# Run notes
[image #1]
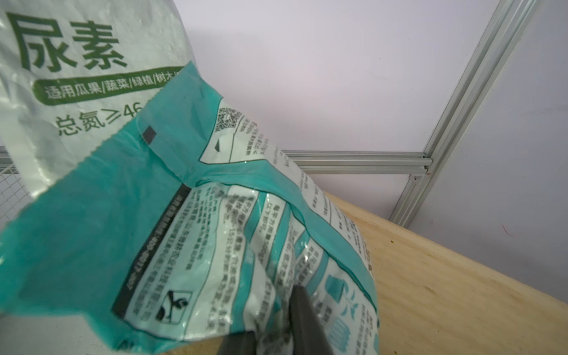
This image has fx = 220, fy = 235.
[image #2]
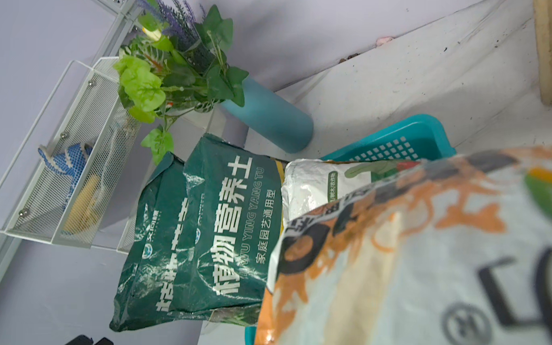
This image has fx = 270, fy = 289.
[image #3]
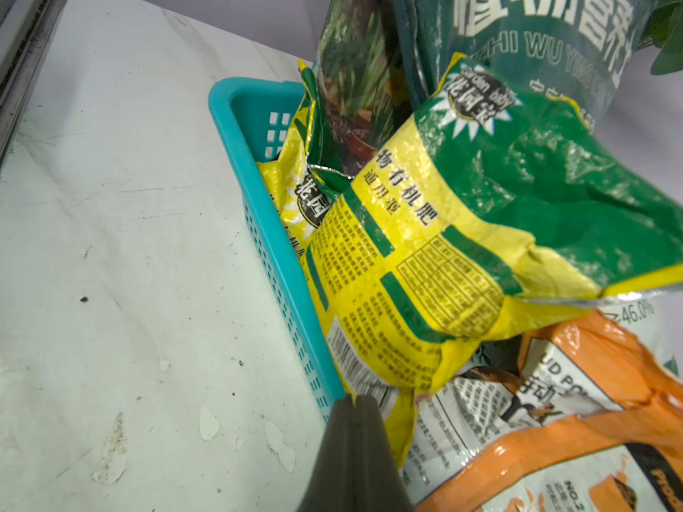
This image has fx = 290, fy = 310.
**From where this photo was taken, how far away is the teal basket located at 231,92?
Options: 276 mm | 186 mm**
186 mm

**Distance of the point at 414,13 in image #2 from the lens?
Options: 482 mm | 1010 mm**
482 mm

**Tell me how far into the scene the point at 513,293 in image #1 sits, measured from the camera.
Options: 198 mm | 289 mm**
198 mm

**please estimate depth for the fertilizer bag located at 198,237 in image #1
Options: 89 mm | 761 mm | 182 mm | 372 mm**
89 mm

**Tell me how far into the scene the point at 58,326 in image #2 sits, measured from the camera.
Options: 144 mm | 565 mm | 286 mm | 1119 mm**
565 mm

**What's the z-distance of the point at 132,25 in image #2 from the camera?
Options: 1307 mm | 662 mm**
662 mm

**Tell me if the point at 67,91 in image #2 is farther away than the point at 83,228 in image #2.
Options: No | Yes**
Yes

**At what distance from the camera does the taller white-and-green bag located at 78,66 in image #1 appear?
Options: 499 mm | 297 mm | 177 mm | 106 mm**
106 mm

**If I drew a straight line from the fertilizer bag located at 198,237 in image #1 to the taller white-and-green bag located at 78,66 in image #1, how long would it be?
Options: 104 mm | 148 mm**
104 mm

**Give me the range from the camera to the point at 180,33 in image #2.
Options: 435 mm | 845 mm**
435 mm

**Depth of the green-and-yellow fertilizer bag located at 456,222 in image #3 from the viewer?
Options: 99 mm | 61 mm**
99 mm

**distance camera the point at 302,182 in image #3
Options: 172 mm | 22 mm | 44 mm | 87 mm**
172 mm

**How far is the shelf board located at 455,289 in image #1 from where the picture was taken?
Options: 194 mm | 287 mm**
194 mm

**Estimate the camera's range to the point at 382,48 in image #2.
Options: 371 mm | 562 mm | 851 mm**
562 mm

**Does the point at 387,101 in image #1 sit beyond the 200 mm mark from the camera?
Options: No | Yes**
Yes

